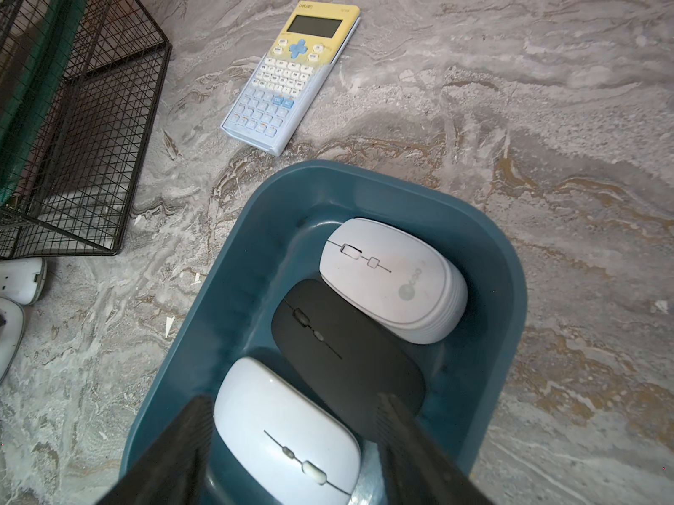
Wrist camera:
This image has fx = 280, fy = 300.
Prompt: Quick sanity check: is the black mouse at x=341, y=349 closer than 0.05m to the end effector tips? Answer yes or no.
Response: No.

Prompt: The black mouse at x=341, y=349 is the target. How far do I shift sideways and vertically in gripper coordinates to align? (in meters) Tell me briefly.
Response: The gripper should go 0.029m right and 0.053m down.

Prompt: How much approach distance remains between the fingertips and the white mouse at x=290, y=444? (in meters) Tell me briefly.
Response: Roughly 0.045m ahead of the tips.

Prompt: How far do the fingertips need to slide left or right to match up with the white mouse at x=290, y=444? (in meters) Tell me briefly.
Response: 0.004m left or so.

